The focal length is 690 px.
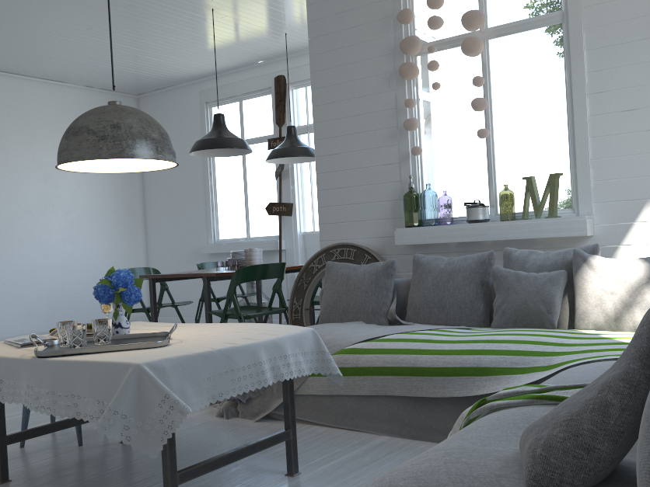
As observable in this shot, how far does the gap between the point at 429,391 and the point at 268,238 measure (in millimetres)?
6006

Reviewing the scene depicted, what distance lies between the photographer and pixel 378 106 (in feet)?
18.6

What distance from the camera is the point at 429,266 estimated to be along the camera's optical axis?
16.1 feet

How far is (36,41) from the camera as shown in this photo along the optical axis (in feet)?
26.5

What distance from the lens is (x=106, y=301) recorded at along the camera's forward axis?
3425 mm

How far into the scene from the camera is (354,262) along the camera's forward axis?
5.75 meters

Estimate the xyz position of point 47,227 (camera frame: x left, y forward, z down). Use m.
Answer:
(3.88, 9.72, -0.23)

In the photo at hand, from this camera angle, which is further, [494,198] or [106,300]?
[494,198]

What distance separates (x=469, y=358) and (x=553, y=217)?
1483 mm

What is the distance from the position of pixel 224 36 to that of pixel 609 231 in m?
5.37

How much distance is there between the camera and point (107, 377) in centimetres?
278

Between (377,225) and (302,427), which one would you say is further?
(377,225)

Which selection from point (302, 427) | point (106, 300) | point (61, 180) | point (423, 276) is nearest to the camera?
point (106, 300)

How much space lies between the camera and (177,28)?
25.8 feet

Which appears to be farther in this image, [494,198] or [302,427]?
[494,198]

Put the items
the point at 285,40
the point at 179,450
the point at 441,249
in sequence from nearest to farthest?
the point at 179,450
the point at 441,249
the point at 285,40

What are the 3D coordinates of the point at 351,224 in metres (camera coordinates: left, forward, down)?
(-0.23, 5.86, -0.16)

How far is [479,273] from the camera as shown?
15.3ft

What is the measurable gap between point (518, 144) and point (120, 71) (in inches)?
254

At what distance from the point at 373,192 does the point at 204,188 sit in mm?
5039

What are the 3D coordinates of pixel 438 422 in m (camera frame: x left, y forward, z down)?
(-0.63, 3.80, 1.00)

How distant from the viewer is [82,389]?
2.86 meters

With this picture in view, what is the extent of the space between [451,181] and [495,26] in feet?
3.90
